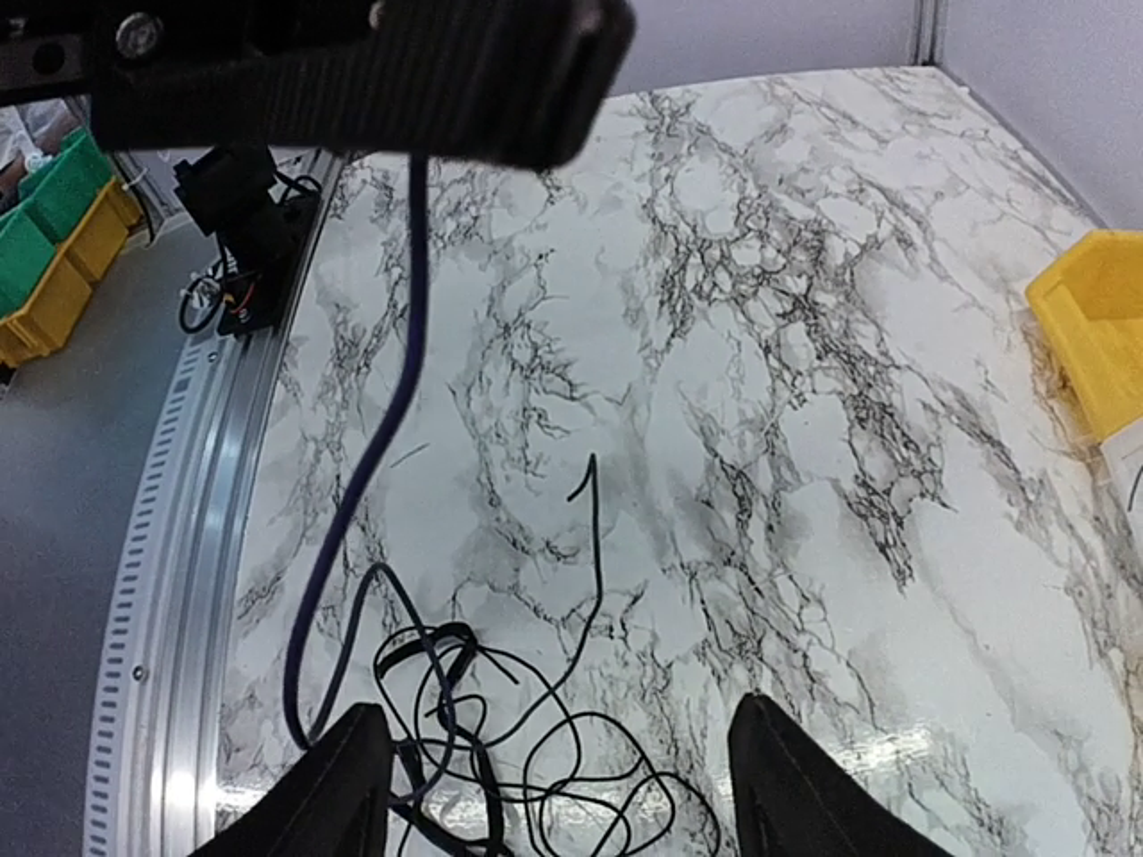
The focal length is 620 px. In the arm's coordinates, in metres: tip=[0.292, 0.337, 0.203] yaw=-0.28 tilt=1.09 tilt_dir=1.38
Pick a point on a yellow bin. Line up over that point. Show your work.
Yellow bin: at (1084, 302)
Spot straight below the gripper: (633, 781)
Error right in the picture ≈ 0.338 m
Error up in the picture ≈ 0.231 m
Picture right, in the arm's axes = (cos(yaw), sin(yaw)) = (cos(-0.28), sin(-0.28)) = (0.961, -0.276)
Picture up, in the arm's axes = (-sin(yaw), cos(yaw)) = (0.276, 0.961)
Move = error right * picture right + error up * picture up = 0.338 * (0.961, -0.276) + 0.231 * (0.276, 0.961) = (0.389, 0.129) m
New position = tip + move = (0.292, 0.337) + (0.389, 0.129) = (0.681, 0.466) m
Length of the move = sqrt(0.389^2 + 0.129^2) = 0.410 m
Lined up to begin with (within 0.02 m)? 0.410 >= 0.02, so no
